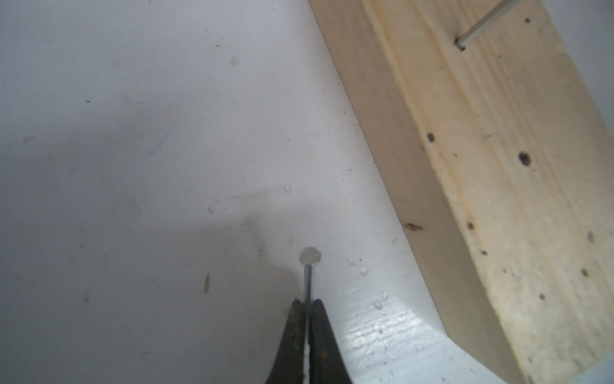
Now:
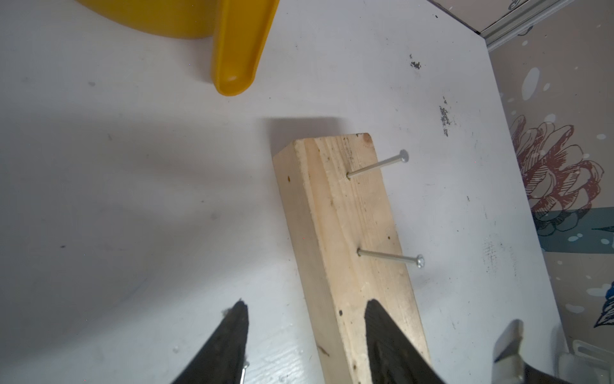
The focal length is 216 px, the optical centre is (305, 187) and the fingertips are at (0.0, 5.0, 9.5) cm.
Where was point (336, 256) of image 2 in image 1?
[412, 50]
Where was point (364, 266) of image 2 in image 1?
[473, 65]
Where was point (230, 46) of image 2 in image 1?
out of view
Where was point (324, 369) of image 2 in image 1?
[416, 253]
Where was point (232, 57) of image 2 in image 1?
out of view
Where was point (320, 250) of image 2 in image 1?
[379, 40]
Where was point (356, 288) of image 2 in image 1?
[460, 101]
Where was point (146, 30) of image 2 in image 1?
out of view
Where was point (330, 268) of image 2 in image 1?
[402, 67]
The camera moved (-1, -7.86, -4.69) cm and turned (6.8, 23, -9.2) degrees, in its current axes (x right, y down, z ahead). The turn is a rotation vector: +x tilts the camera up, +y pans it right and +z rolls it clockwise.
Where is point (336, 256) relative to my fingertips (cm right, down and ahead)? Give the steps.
Match in image 1: (412, 50)
Lens distortion: small
With the camera's turn undone = (412, 50) rotated by (-6.8, -23, 9.2) degrees = (330, 106)
Shift in y = 106 − 256 = -150 px
Pixels from centre = 106 − 187 = -81 px
Depth = (focal length × move down − pixels from centre × move ahead) ÷ shift = (216 × (-7.86) − (-81) × (-4.69)) ÷ (-150) = (-1697.76 − 379.89) ÷ (-150) = -2077.65 ÷ (-150) = 13.9 cm
Right of the camera ≈ 2.0 cm
Down from the camera ≈ 4.1 cm
Offset = (right, down, depth) − fingertips = (2.0, 4.1, 13.9) − (0.0, 5.0, 9.5) = (2.0, -0.9, 4.4) cm
If I closed now, would that point be between the fingertips? no
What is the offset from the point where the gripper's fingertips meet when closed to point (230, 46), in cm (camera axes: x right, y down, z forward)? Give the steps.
Match in image 1: out of view, so can't triangulate
Depth by eye ≈ 11.1 cm
Right of the camera ≈ -3.9 cm
Down from the camera ≈ -6.8 cm
Offset = (right, down, depth) − fingertips = (-3.9, -6.8, 11.1) − (0.0, 5.0, 9.5) = (-3.9, -11.8, 1.6) cm
If I closed now, would that point be between the fingertips? no
